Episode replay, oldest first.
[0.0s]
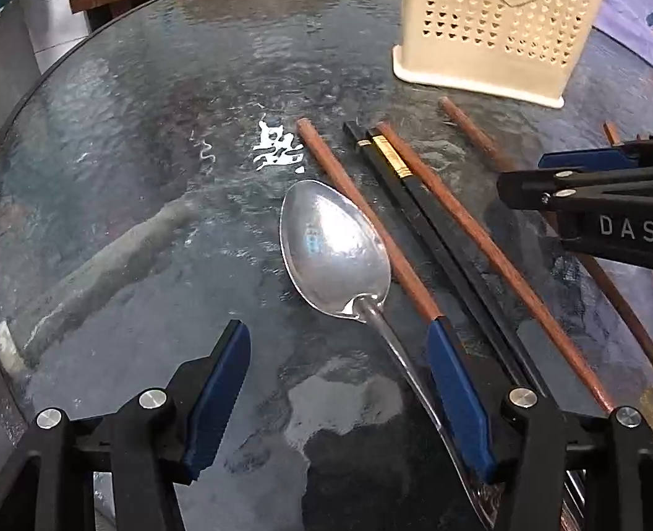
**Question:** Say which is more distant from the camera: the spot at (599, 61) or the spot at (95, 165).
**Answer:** The spot at (599, 61), by depth.

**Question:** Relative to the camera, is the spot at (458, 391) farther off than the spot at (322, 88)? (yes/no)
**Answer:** No.

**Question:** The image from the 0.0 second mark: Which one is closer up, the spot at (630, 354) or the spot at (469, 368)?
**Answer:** It looks like the spot at (469, 368) is nearer.

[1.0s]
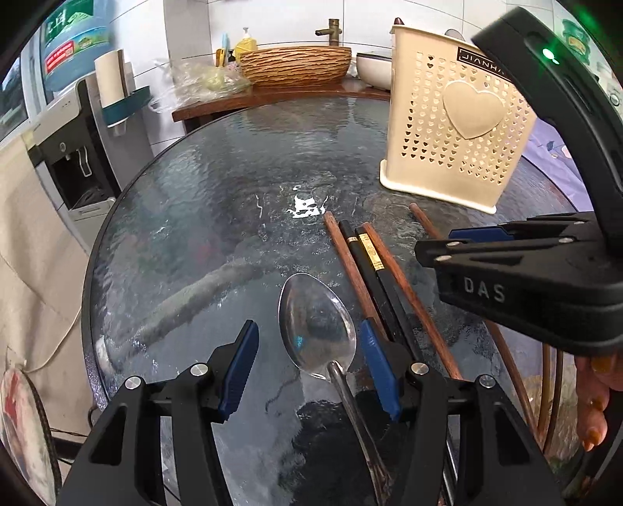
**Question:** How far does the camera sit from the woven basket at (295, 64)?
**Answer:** Estimated at 0.518m.

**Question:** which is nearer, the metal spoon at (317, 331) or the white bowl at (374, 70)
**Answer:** That would be the metal spoon.

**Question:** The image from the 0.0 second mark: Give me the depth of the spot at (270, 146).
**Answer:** Maybe 0.196m.

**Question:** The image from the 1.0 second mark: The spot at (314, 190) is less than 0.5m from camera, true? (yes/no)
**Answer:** Yes.

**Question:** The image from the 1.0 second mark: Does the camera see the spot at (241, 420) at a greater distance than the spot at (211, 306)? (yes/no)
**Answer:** No.

